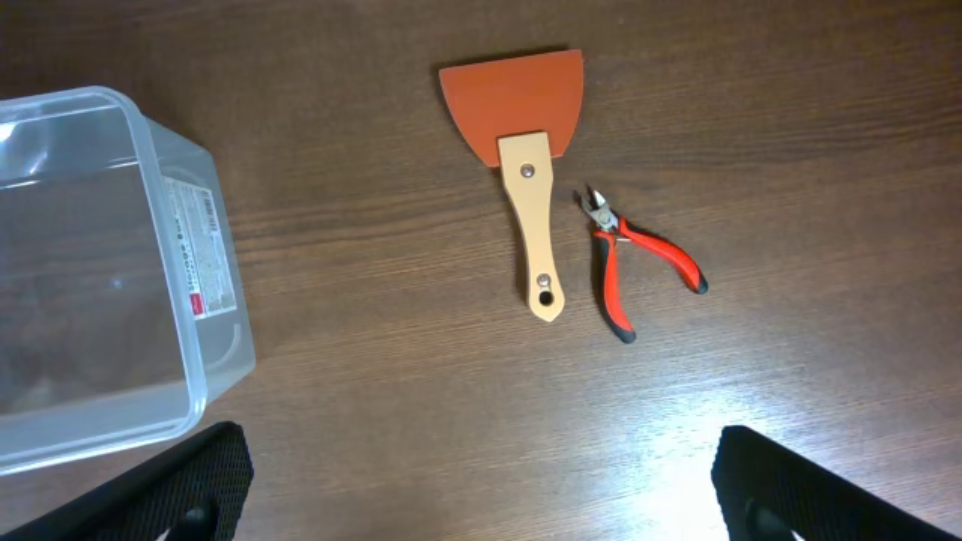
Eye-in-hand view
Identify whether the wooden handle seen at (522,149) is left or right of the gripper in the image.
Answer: right
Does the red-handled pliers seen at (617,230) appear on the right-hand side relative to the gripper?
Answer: yes
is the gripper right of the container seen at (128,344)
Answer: yes
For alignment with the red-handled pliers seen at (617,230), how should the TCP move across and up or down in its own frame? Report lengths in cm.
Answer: right by 9.8 centimeters, down by 4.8 centimeters
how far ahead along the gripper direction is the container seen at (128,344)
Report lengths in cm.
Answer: roughly 22.1 centimeters
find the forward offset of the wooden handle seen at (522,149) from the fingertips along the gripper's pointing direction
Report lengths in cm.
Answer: roughly 26.6 centimeters
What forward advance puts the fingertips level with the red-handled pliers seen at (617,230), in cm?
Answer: roughly 25.5 centimeters
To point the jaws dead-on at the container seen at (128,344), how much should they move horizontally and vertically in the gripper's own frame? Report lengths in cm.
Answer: left by 25.3 centimeters, down by 12.4 centimeters
